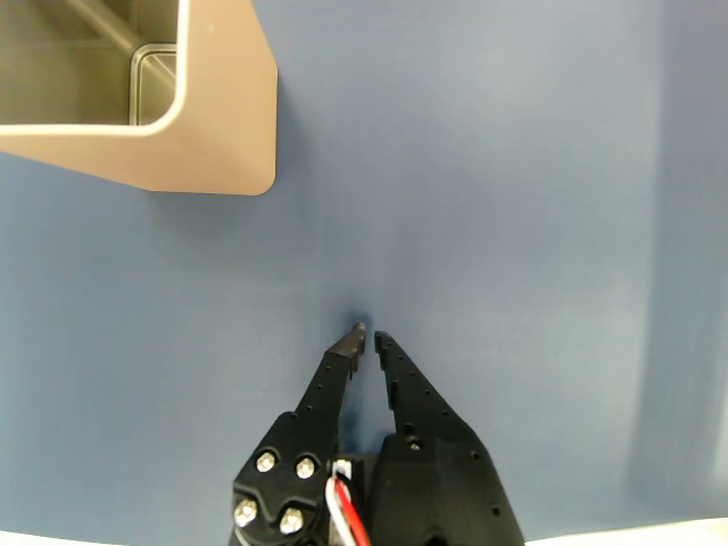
1. What is the depth value of the spot at pixel (361, 191), in inches? A rough figure will do.
6 inches
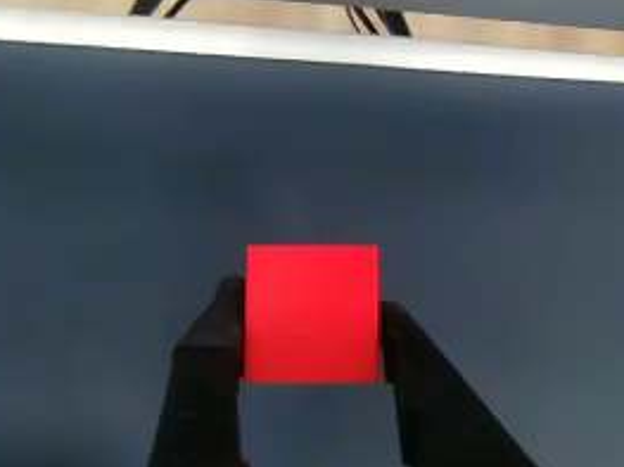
2. What is the depth value of the spot at pixel (364, 288), in inches? A rough figure will do.
5 inches
